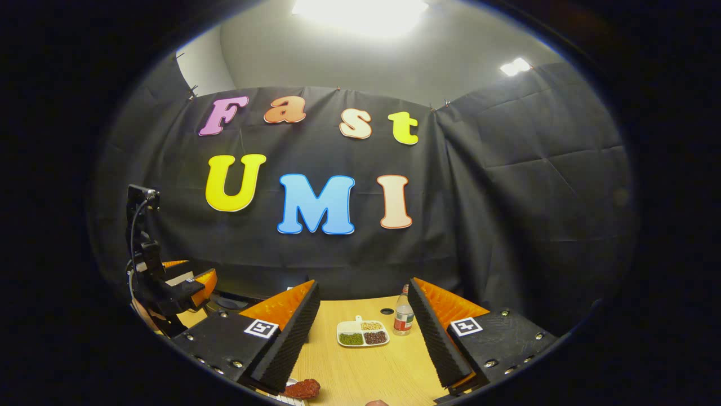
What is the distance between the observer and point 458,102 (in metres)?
0.948

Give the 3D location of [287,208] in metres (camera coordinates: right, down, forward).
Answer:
(-0.335, 0.010, 0.748)

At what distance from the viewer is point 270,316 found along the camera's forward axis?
7.9 cm

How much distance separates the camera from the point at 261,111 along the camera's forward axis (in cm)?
77.5

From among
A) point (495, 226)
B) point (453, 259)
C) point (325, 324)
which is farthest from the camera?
point (453, 259)

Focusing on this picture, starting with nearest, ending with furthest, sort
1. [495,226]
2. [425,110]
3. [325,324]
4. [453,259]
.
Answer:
[325,324] → [495,226] → [453,259] → [425,110]

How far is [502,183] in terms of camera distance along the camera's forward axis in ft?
2.144

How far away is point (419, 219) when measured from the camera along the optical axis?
34.56 inches

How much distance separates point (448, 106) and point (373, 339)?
1.538 m

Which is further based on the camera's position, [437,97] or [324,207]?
[437,97]

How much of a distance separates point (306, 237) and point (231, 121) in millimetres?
868

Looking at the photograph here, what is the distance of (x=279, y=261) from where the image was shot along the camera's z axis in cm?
71.0

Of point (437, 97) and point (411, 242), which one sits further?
point (437, 97)

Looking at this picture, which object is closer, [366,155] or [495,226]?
[495,226]

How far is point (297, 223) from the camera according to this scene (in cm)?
75.0

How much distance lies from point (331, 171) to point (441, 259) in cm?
75.3

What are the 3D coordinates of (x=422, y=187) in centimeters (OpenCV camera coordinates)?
(30.9, -11.3, 92.0)

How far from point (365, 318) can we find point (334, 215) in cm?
50.5

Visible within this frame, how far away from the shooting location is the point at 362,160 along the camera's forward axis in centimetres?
87.3

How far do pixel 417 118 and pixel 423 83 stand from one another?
0.563 metres

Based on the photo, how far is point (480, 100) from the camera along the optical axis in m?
0.773

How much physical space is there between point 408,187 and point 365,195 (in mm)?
233

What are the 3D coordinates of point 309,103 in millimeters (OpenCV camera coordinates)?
(-314, -673, 857)
